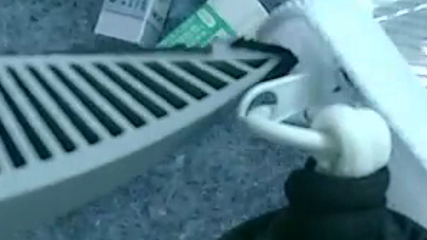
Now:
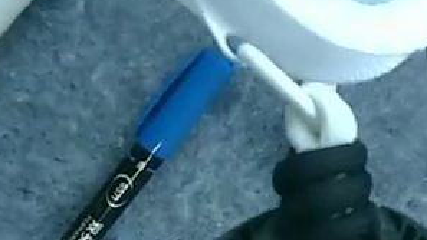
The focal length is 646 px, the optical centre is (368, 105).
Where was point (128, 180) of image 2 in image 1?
out of view
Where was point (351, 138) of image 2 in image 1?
moved
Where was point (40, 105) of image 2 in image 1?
out of view
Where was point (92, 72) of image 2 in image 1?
[180, 231]
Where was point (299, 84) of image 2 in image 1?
moved
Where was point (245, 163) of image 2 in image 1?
out of view
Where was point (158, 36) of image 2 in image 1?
[254, 200]
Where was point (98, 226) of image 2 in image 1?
out of view
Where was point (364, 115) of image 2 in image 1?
out of view
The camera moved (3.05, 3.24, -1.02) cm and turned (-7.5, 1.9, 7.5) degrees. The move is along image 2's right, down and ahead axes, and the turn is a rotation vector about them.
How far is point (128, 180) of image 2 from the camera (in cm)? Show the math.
In image 1: out of view, so can't triangulate
Depth by eye ~ 21.3 cm
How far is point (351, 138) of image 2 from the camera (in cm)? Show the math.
In image 1: it moved, so can't triangulate
Depth by eye ~ 12.1 cm
